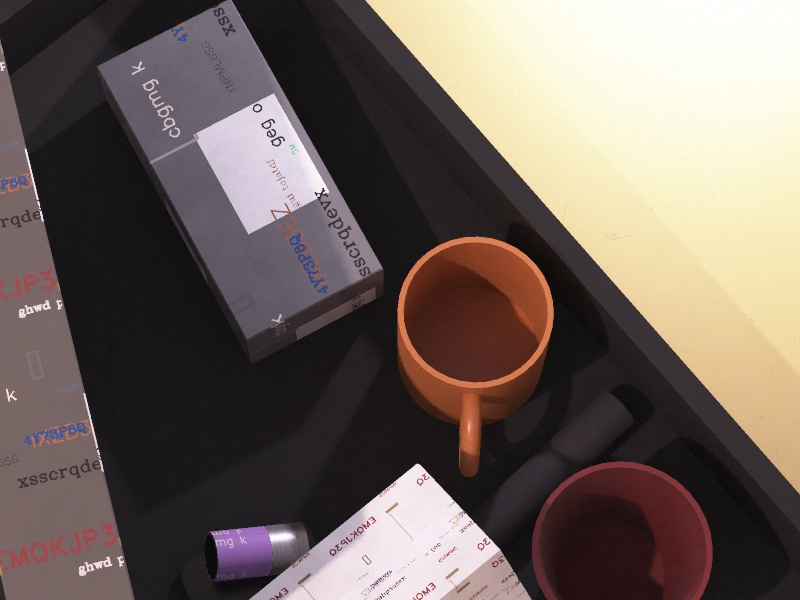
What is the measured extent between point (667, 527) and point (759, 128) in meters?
0.241

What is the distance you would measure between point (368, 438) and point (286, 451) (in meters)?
0.045

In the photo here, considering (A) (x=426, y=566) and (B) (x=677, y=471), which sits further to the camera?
(B) (x=677, y=471)

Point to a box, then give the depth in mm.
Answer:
(241, 180), 1439 mm

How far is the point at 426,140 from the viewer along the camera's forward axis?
1.489 meters

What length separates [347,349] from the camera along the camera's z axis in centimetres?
147.4

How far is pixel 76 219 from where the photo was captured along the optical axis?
4.893 ft

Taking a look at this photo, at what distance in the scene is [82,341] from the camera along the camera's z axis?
1.475 metres

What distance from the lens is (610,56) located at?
4.983 feet

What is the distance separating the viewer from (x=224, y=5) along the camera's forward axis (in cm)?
146.3

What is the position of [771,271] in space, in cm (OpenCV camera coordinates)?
(20.4, -1.6, 148.8)

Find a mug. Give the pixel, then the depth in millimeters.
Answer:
(473,335), 1472 millimeters

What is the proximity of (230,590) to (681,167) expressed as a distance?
34.1 centimetres

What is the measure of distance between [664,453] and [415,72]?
244mm

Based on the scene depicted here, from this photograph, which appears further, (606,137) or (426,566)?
(606,137)

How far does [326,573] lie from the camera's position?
1.325 meters

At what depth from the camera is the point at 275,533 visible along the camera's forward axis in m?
1.413

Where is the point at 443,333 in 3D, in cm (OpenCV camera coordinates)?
(2.4, 1.8, 147.2)

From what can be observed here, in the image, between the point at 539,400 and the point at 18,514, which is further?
the point at 539,400
